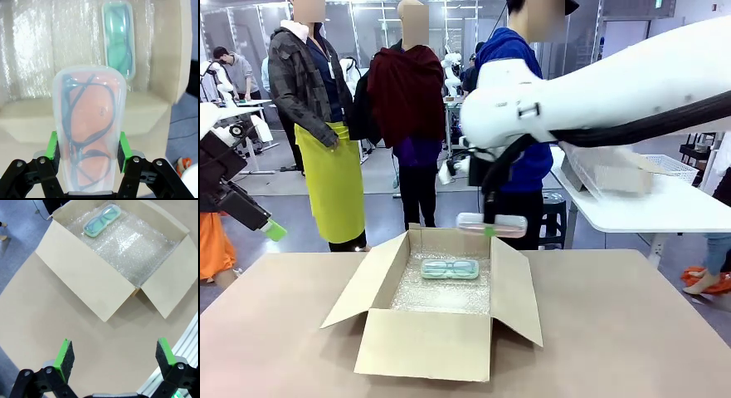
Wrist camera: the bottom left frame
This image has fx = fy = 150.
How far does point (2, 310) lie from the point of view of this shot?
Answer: about 49.1 cm
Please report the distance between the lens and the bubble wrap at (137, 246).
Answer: about 48.2 cm
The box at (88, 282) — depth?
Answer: about 40.5 cm
